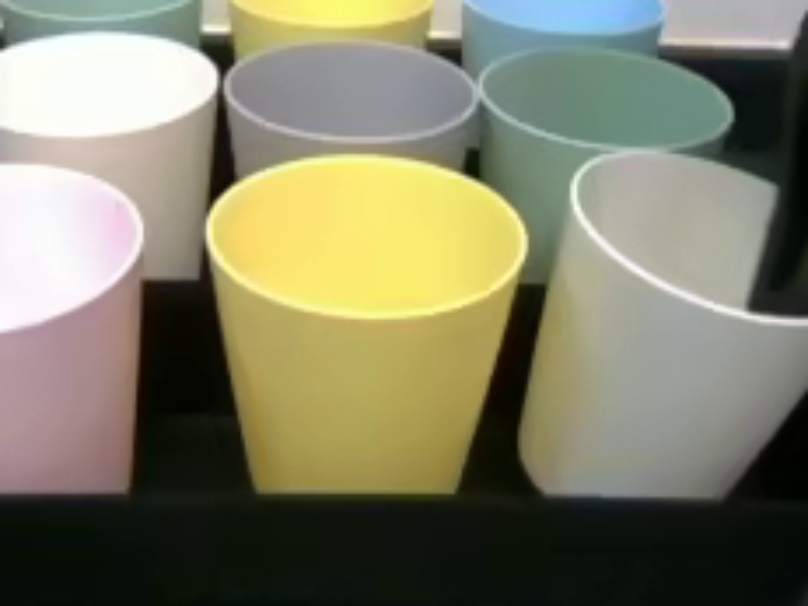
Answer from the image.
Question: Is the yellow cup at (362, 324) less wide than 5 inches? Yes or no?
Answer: yes

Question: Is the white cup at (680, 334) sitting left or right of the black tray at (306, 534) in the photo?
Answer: right

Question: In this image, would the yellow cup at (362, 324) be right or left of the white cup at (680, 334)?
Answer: left

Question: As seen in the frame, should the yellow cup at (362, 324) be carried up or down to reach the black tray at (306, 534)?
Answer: down

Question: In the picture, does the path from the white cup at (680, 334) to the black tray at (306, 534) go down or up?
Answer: down

